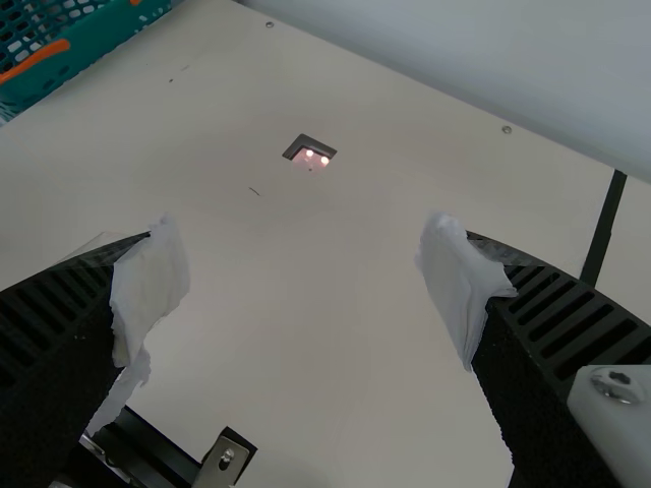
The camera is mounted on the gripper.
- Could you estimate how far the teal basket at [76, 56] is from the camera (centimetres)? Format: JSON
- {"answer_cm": 59.9}
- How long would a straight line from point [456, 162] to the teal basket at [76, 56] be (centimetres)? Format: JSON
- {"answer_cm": 58.8}
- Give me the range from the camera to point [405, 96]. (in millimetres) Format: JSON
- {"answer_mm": 623}
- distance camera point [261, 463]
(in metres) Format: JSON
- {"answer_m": 0.383}
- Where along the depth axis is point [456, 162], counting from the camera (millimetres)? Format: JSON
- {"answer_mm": 565}
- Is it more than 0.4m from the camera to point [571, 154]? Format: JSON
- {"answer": true}
